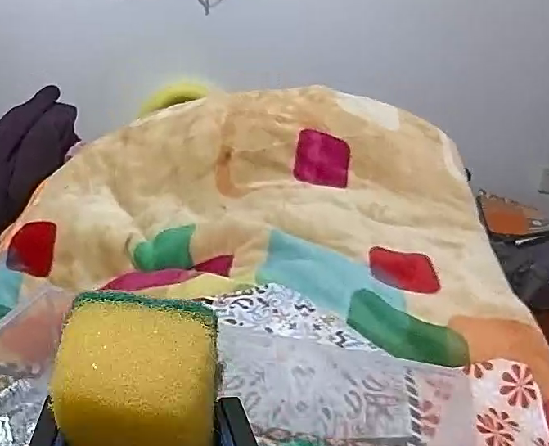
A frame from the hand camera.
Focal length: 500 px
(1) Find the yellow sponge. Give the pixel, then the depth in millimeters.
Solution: (137, 403), 87 mm
